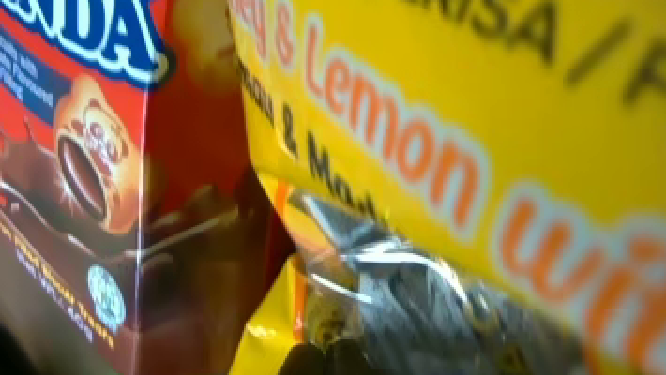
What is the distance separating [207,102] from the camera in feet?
0.282

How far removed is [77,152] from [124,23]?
1.07 inches

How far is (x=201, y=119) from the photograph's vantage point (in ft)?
0.286

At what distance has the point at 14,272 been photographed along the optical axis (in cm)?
43.2

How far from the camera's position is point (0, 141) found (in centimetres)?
11.6

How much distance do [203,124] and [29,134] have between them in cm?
4.1

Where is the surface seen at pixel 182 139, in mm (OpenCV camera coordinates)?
(-22, -7, 88)

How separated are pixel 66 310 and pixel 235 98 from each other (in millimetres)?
65

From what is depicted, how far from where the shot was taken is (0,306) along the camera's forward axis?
1.567ft

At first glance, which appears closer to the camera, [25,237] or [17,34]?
[17,34]

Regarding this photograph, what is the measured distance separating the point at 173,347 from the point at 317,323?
0.031 meters

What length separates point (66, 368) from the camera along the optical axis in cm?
40.9

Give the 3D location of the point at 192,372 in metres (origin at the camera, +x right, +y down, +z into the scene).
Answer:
(-0.026, 0.034, 0.114)

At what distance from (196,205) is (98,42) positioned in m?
0.028

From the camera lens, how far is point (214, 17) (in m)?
0.080

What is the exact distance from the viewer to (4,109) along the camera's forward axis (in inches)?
4.39

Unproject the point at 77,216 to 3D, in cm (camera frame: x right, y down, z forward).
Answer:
(-4.5, 0.5, 10.5)

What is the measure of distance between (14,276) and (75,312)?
0.365 metres

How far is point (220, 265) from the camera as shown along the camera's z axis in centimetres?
10.3
